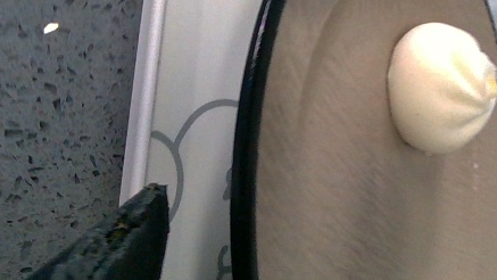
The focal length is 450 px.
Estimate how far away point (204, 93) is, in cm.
14.8
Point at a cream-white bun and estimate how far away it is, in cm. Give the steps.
Position in the image: (442, 80)
Edges: (442, 24), (442, 153)
Span in pixels = 153 - 24 = 129 px
Real span ~ 5.5 cm
Distance = focal length * real span / span in pixels = 450 * 5.5 / 129 = 19.2 cm
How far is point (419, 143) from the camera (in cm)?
19.9
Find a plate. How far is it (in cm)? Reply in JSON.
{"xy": [372, 245], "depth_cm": 18.3}
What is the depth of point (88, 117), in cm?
12.3
